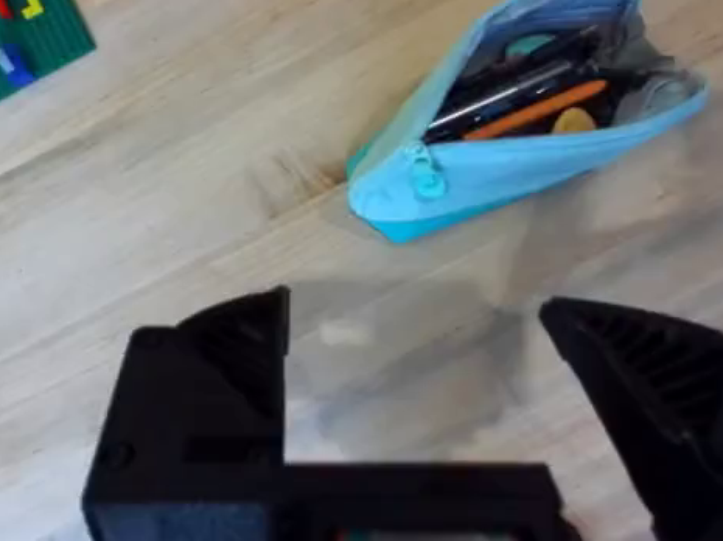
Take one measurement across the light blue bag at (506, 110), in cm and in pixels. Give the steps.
Physical size ≈ 22.8 cm
Edges: (348, 201), (643, 33)
Apparent size = √((643 - 348)² + (201 - 33)²) = 339 px
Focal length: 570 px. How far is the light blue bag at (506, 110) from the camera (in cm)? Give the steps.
Distance from the camera = focal length × physical size / apparent size = 570 × 22.8 / 339 = 38.3 cm
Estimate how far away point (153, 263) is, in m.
0.445
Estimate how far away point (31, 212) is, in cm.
45.8
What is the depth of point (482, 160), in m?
0.350
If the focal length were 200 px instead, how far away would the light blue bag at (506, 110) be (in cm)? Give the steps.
Distance from the camera = focal length × physical size / apparent size = 200 × 22.8 / 339 = 13.5 cm
